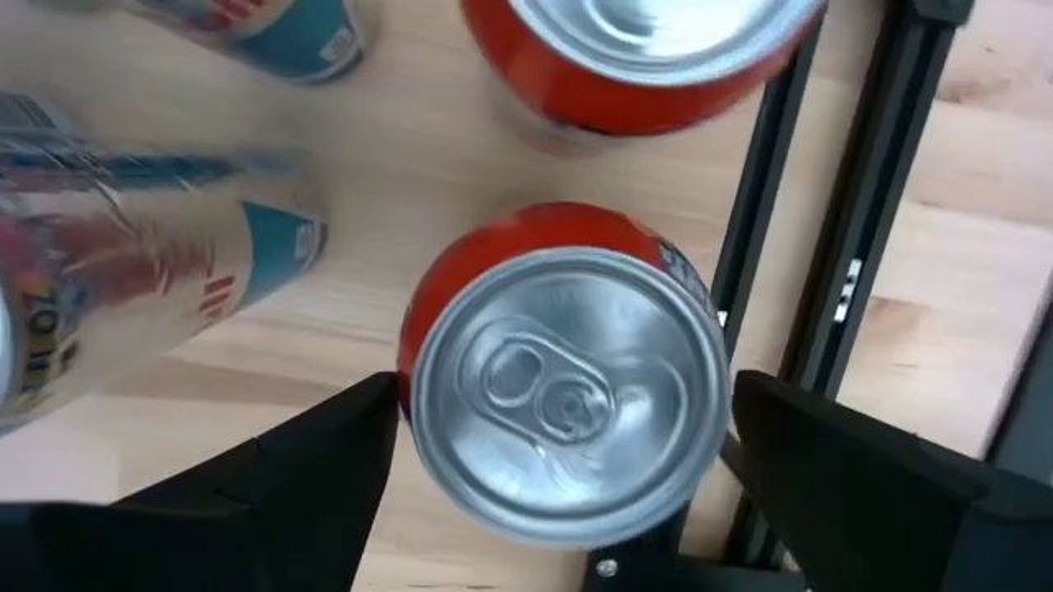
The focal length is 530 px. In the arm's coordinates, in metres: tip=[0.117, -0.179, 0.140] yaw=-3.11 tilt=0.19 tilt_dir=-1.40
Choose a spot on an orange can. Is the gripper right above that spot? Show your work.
Orange can: at (566, 392)
Going straight down, the gripper lands at: (573, 389)
Gap right in the image ≈ -0.002 m
Gap up in the image ≈ 0.003 m
Image right, in the arm's axes = (cos(yaw), sin(yaw)) = (cos(-3.11), sin(-3.11)) = (-1.000, -0.032)
Image up, in the arm's axes = (-sin(yaw), cos(yaw)) = (0.032, -1.000)
Move = gap right * image right + gap up * image up = -0.002 * (-1.000, -0.032) + 0.003 * (0.032, -1.000) = (0.002, -0.003) m
Goal = tip + move = (0.117, -0.179) + (0.002, -0.003) = (0.119, -0.182) m
Length of the move = sqrt(0.002^2 + (-0.003)^2) = 0.004 m
Lined up (within 0.02 m)? 0.004 < 0.02, so yes
